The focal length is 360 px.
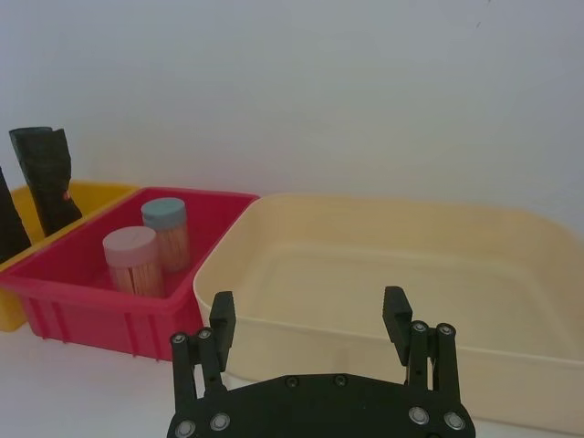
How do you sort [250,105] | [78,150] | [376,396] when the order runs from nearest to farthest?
[376,396]
[250,105]
[78,150]

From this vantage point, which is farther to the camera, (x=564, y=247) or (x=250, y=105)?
(x=250, y=105)

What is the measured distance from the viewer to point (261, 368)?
0.843 ft

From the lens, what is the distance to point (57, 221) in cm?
44.9

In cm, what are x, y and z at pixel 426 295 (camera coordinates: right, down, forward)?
(14.3, 8.2, 38.6)

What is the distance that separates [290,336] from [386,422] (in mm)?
137

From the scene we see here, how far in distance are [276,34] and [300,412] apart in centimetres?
44.8

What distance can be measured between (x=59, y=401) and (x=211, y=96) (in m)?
0.393

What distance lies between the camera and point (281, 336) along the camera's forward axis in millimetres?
234

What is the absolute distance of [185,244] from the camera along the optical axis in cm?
42.8

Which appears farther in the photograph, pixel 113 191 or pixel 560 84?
pixel 113 191

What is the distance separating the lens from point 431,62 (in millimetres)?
410

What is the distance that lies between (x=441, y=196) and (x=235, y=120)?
301 millimetres

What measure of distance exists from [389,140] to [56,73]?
502 mm

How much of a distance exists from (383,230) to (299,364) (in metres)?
0.255

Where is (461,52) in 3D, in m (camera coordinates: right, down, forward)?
(0.187, -0.187, 0.398)

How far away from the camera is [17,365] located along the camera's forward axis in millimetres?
316

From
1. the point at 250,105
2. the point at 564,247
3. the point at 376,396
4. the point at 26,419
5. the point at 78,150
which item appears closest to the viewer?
the point at 376,396

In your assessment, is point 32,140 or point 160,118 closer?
point 32,140

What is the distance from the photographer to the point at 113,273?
13.54 inches

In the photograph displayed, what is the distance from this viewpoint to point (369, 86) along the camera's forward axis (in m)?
0.442

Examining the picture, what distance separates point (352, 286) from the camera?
40.6 cm

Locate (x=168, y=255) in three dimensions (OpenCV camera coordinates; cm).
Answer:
(-14.6, 4.2, 41.8)
